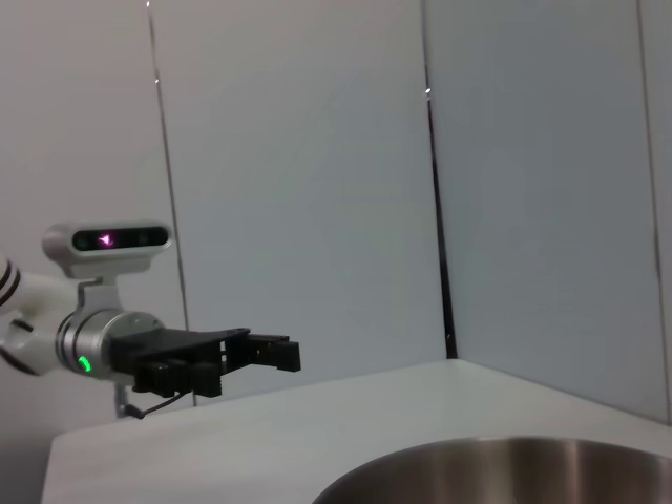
### distance from point 492,234 to point 41,63? In centimetres, please. Leave out the unit.
63.6

### distance from point 272,321 to point 95,217? In centimetres, please. Leave out the unit.
28.0

### camera to point 272,321 longer than camera to point 41,63?
yes

### Let me know the depth of point 190,321. In centimetres, please. Leave out the unit.
88.3

### Which one is more in the foreground, point 116,398 or point 463,284?
point 116,398

### what depth is point 492,234 at
In centimetres, please. Leave out the unit.
90.8

